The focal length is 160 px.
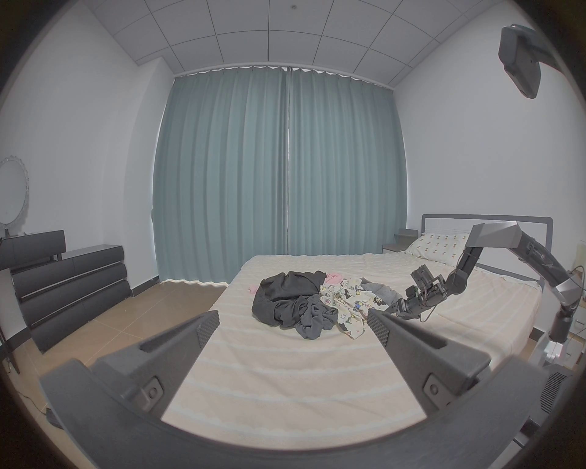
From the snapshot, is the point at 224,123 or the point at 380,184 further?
the point at 380,184

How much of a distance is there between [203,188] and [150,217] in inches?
30.75

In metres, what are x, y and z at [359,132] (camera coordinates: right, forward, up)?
(0.874, 1.716, 1.310)

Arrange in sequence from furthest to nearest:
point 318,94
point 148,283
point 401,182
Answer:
point 401,182
point 318,94
point 148,283

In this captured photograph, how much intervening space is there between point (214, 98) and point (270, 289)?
7.549 ft

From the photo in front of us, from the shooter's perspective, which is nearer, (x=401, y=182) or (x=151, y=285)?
(x=151, y=285)

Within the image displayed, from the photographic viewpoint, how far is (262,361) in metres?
0.34

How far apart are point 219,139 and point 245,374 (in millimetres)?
2036

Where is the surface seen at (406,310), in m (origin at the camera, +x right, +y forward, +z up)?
(0.355, 0.390, -0.236)

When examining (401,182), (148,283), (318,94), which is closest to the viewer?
(148,283)

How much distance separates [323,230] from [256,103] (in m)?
1.73

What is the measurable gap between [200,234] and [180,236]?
0.27 meters

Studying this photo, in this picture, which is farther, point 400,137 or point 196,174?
point 400,137

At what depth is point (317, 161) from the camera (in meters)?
1.70

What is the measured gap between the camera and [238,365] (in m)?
0.31

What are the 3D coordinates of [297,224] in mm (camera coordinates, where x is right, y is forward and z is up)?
(67, 1747, 102)

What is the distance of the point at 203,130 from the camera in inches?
59.60

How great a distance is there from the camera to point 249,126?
1574mm

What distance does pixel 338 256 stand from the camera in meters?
1.49

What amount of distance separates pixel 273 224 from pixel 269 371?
4.884 ft

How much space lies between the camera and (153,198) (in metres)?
1.51

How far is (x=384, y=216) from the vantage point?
188.0cm

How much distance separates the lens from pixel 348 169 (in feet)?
5.75
